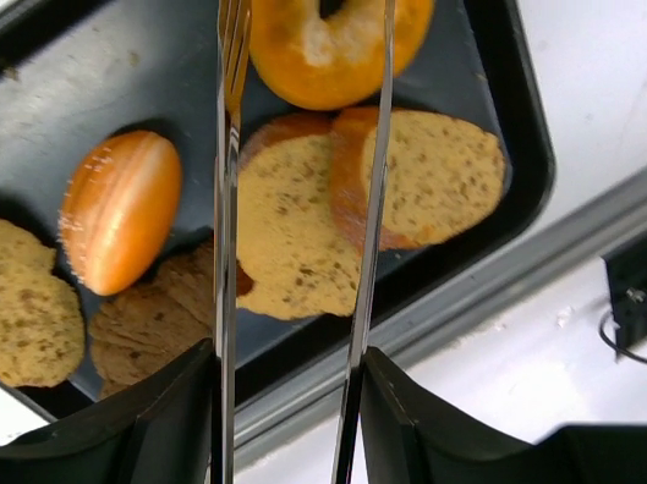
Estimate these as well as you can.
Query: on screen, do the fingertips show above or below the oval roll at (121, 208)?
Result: Below
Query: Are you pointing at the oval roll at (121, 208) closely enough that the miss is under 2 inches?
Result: No
